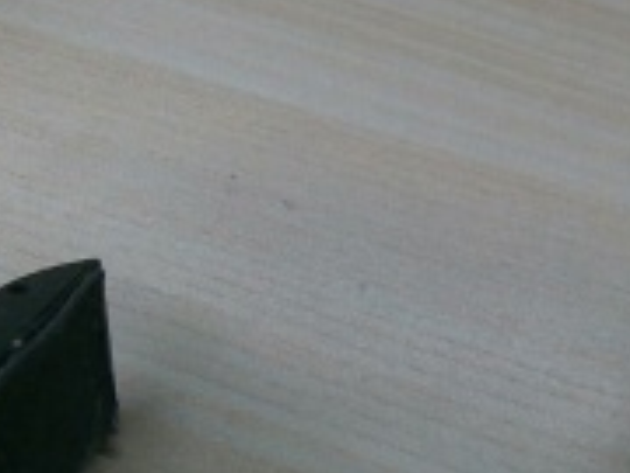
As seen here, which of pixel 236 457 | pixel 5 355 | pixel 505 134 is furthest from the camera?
pixel 505 134

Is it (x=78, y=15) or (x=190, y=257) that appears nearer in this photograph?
(x=190, y=257)

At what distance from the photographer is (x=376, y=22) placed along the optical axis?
5.67 inches

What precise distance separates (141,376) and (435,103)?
68 millimetres

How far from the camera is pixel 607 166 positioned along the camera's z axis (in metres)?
0.127

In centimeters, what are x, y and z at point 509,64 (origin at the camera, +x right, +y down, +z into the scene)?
(3.6, -3.1, 13.8)

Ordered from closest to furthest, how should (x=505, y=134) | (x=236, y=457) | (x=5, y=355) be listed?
(x=5, y=355) → (x=236, y=457) → (x=505, y=134)

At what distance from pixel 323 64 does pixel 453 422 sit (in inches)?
2.70

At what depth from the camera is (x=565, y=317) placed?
4.47 inches

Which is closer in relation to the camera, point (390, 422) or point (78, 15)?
point (390, 422)

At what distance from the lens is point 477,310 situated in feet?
0.376

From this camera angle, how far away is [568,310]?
11.4 centimetres

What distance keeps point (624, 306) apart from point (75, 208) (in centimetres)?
8.8

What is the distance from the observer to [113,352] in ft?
0.370

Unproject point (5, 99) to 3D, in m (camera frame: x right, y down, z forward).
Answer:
(-0.054, -0.024, 0.136)

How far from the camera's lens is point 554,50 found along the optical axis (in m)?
0.140

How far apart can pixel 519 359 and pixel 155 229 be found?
2.36 inches

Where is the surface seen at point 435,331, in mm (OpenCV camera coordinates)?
(18, 14, 113)

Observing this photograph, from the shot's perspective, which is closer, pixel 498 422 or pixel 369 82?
pixel 498 422

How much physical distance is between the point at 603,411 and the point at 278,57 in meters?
0.082

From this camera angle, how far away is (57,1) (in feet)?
0.485

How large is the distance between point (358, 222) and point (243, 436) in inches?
1.51

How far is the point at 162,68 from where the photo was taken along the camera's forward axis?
13.9cm
